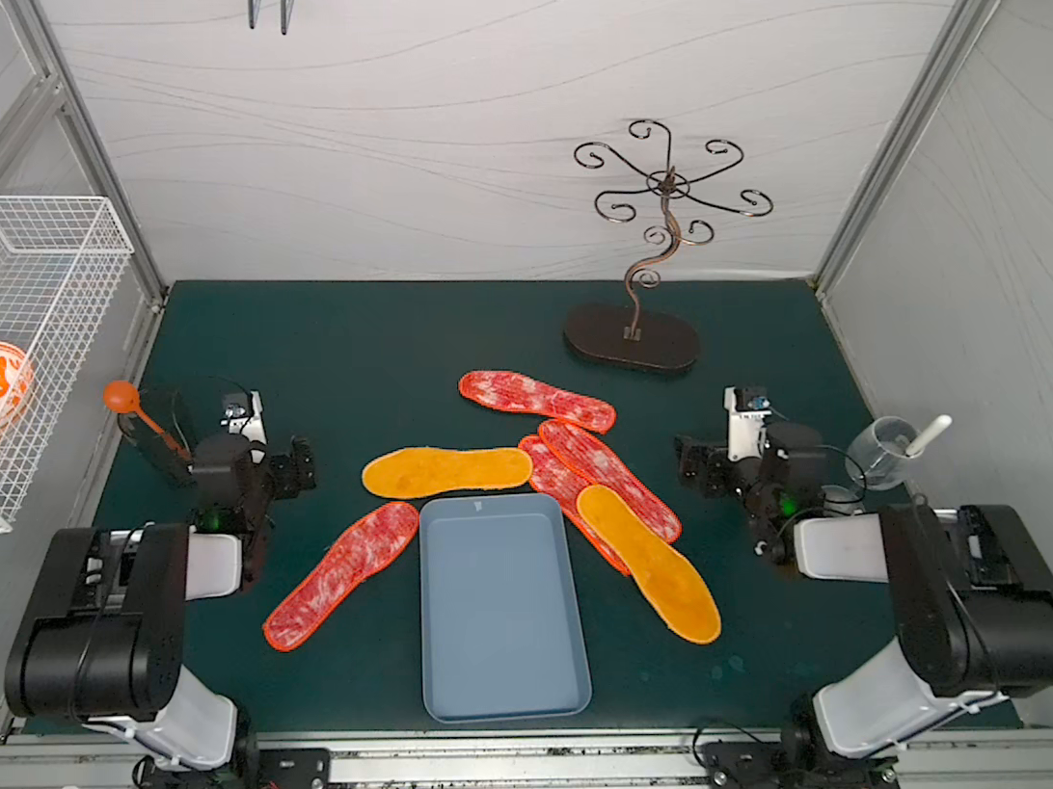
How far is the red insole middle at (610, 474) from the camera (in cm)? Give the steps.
Endpoints: (539, 422), (682, 527)
Real size ≈ 24.3 cm
Apparent size = √((682 − 539)² + (527 − 422)²) = 177 px
Focal length ≈ 710 px
Distance = focal length × real size / apparent size = 710 × 24.3 / 177 = 97.5 cm
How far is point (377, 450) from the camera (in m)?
1.017
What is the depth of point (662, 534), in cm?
93.8
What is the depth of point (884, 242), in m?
1.134
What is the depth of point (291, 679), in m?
0.836
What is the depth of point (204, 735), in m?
0.604
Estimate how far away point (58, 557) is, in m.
0.500
